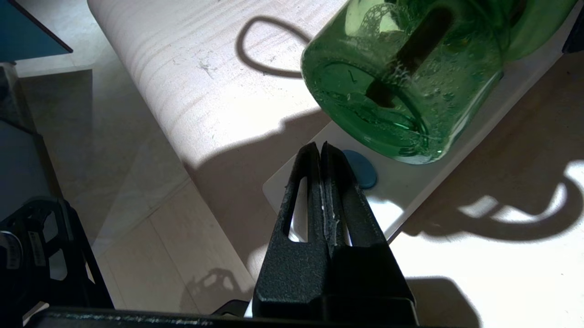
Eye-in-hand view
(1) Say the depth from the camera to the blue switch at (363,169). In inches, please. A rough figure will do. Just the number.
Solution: 5
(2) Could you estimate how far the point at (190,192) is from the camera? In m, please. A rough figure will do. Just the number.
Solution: 0.91
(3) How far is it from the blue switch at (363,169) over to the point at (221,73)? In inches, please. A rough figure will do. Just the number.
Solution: 5
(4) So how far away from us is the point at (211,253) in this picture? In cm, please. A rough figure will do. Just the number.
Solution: 83
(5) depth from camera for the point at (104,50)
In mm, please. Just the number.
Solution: 1160
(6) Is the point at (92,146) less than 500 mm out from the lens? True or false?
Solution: False
